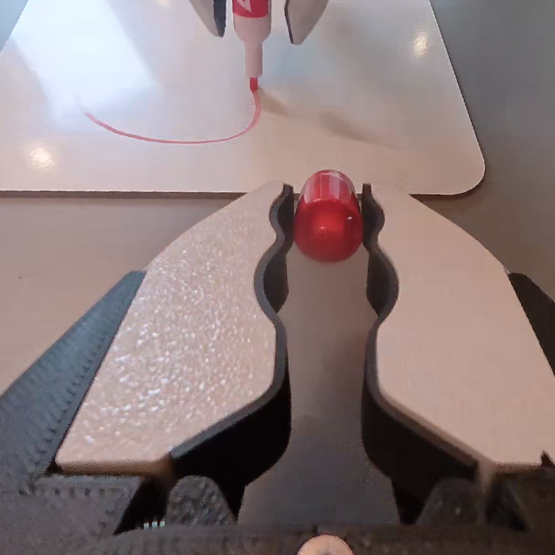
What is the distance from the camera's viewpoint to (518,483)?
0.204 ft

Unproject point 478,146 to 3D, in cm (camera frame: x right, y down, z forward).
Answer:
(9.6, -6.3, 22.5)

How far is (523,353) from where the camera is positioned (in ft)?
0.253

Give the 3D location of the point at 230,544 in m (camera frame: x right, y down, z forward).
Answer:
(-0.004, 0.027, 0.056)

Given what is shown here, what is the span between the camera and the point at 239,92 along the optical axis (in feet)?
0.795

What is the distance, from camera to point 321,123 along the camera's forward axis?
231mm

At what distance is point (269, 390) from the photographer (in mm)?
75

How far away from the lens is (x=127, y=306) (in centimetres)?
9.1

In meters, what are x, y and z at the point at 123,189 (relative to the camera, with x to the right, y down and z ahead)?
(-0.061, -0.037, 0.209)

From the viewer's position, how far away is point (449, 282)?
3.58 inches

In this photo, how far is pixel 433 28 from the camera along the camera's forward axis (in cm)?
27.5

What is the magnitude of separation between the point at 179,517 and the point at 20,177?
0.188m

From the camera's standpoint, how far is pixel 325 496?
6.02 inches
